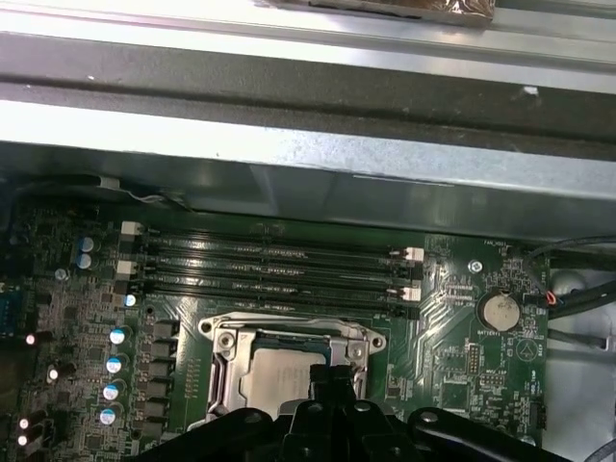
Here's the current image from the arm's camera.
Q1. Let me know how far beyond pixel [220, 68] pixel [272, 25] sits along the viewing direction. I need it in cm.
A1. 18.3

Q2. Let me know how far beyond pixel [70, 388] pixel [426, 45] sits along the viewing direction. I need it in cm.
A2. 4.6

Q3. Let me know how far beyond pixel [573, 183] pixel [474, 397] sits along the viewing direction. I need it in cm.
A3. 14.3

Q4. What's the straight distance from pixel [220, 68] over to pixel [70, 388]? I need it in cm.
A4. 21.0

